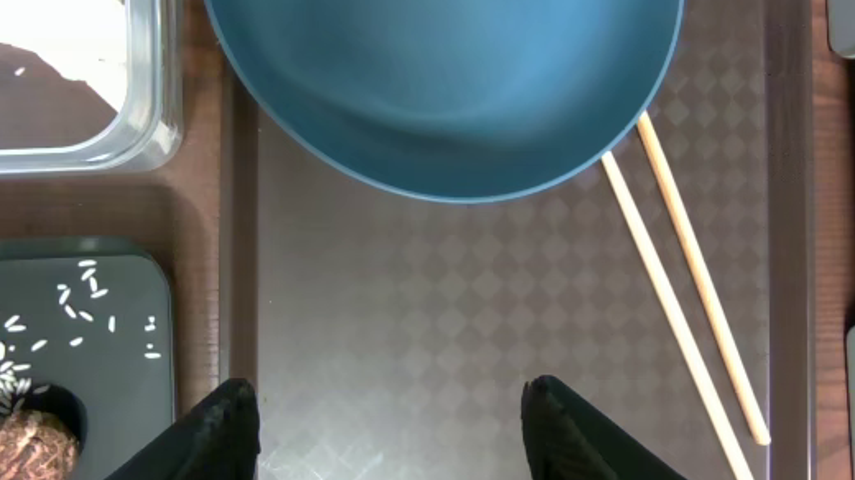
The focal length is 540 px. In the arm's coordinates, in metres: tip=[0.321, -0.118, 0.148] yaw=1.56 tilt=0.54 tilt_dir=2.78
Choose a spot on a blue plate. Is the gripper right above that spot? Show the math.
Blue plate: pixel (448, 45)
Spot straight below the gripper: (321, 303)
Gap right in the image ≈ 0.059 m
Gap up in the image ≈ 0.124 m
Image right, in the arm's axes = (cos(yaw), sin(yaw)) = (cos(1.56), sin(1.56)) = (0.011, 1.000)
Image up, in the arm's axes = (-sin(yaw), cos(yaw)) = (-1.000, 0.011)
Move = gap right × image right + gap up × image up = 0.059 × (0.011, 1.000) + 0.124 × (-1.000, 0.011) = (-0.123, 0.060) m
Goal = tip + move = (0.321, -0.118) + (-0.123, 0.060) = (0.198, -0.058) m
Length of the move = √((-0.123)² + 0.060²) = 0.137 m
Lined up (within 0.02 m)? 0.137 ≥ 0.02, so no
